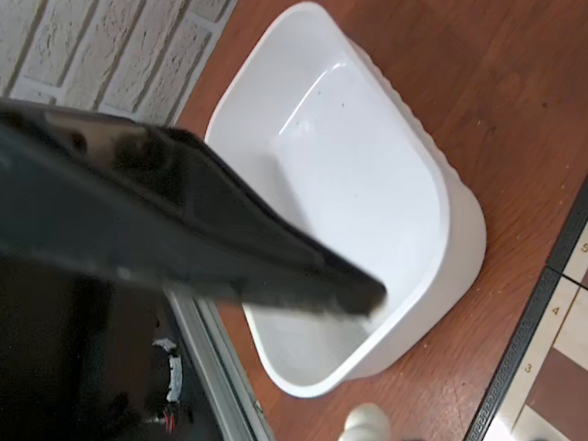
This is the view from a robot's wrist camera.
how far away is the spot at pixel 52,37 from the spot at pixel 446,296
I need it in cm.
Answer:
About 53.0 cm apart.
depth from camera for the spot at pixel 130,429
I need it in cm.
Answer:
Approximately 15.8 cm.
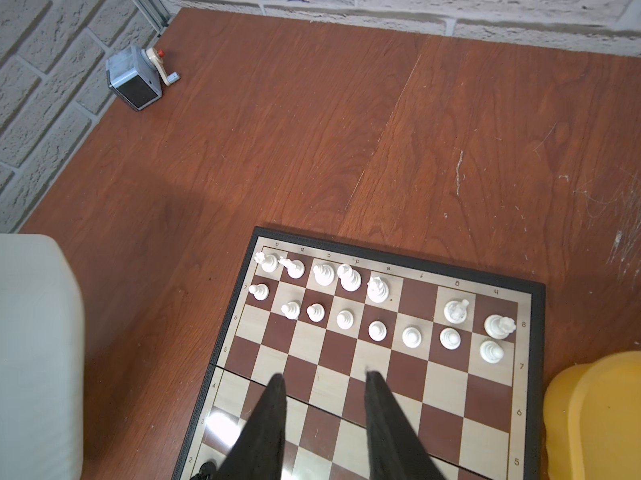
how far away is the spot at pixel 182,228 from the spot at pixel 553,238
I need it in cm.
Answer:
About 42.8 cm apart.
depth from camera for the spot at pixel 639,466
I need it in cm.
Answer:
Approximately 19.0 cm.
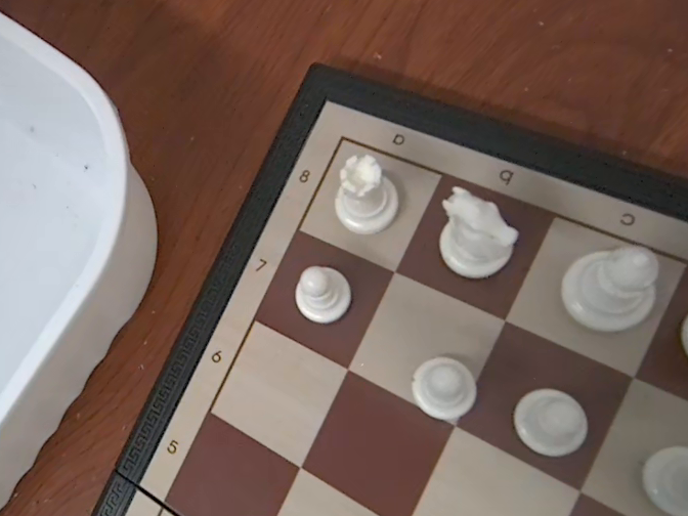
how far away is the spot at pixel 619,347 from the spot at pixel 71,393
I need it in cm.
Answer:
About 16.1 cm apart.
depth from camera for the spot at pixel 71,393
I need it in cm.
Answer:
Approximately 22.6 cm.
